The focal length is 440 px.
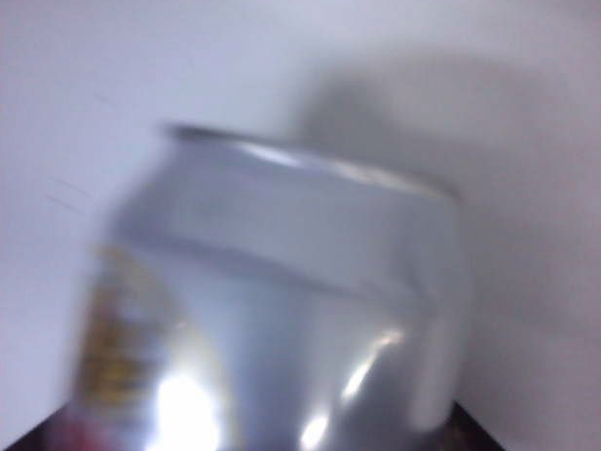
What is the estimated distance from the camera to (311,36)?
4.56 inches

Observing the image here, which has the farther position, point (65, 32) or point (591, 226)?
point (65, 32)

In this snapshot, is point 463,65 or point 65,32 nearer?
point 463,65

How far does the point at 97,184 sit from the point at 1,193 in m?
0.034

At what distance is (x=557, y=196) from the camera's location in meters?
0.103

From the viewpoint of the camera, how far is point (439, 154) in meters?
0.109

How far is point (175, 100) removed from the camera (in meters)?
0.125

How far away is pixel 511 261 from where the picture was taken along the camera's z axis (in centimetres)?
10.6

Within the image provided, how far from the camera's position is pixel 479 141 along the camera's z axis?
0.107 m

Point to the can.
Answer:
[275, 306]

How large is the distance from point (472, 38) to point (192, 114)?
0.075 m

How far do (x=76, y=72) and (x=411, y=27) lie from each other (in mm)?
96

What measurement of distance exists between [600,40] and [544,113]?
0.020m

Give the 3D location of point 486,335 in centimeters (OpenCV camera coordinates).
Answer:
(4.5, 2.7, 10.7)

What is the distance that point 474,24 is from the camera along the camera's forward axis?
0.350 ft

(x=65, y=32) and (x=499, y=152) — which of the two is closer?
(x=499, y=152)

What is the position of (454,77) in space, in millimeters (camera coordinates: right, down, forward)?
(38, -36, 108)

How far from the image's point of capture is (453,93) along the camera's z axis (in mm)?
108
